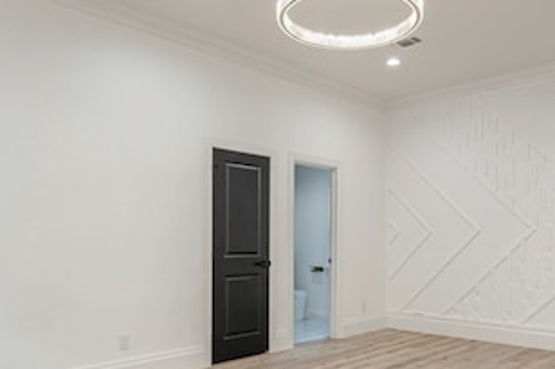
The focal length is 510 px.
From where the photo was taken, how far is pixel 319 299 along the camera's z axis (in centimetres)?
787

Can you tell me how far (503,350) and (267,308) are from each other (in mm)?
2686

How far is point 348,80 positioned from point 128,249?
3.39 metres

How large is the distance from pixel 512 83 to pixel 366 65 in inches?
70.0

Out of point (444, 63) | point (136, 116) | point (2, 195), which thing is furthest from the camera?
point (444, 63)

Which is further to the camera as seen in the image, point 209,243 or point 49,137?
point 209,243

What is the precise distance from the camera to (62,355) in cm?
397

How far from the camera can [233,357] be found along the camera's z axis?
5038 mm

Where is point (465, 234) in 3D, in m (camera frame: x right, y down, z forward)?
(2.38, 0.65, 6.13)

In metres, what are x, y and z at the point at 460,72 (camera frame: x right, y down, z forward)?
(2.18, -1.30, 5.97)

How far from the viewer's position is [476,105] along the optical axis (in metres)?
6.24

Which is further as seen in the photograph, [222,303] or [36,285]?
[222,303]

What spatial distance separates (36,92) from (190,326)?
2.35 metres

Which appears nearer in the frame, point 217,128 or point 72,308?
point 72,308

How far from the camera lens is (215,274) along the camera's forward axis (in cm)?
500

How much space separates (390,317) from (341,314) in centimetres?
98

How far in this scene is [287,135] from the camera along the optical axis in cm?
586

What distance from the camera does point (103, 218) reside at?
170 inches

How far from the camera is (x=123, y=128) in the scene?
4.54 m

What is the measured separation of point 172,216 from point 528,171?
4015mm

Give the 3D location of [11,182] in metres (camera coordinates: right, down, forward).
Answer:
(-1.90, 0.02, 3.90)

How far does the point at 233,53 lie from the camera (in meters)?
5.38

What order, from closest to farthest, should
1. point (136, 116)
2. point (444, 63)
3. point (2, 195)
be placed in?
point (2, 195), point (136, 116), point (444, 63)
